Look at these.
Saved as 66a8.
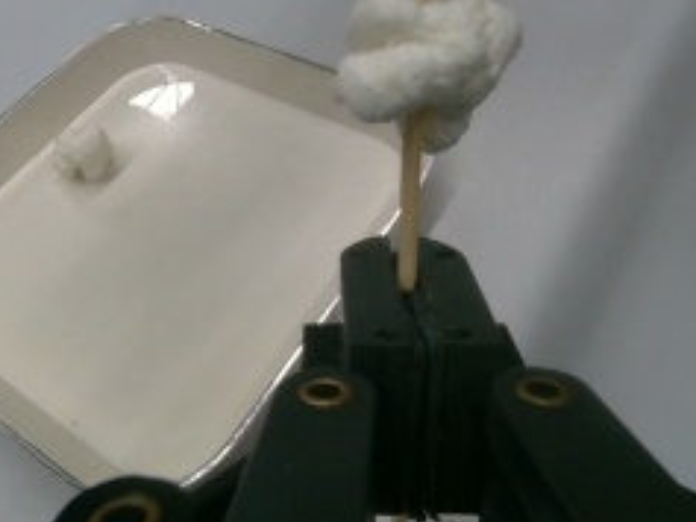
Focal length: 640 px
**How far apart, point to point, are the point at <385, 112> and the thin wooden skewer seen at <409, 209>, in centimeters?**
1.6 cm

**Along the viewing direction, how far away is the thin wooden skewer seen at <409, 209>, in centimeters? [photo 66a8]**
9.8 cm

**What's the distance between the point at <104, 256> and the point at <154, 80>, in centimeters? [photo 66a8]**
8.4 cm

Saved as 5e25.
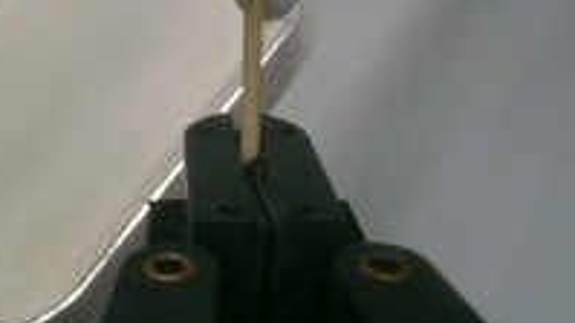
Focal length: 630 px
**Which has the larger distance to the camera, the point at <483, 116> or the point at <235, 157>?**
The point at <483, 116>

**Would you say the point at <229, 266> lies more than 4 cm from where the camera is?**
Yes

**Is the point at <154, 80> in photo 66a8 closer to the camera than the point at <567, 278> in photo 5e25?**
No

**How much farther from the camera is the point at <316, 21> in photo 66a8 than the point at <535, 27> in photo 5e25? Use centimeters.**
4.7 cm

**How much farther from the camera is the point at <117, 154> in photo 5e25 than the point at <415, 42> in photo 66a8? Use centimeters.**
9.2 cm

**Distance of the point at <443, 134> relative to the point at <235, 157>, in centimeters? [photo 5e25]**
11.6 cm

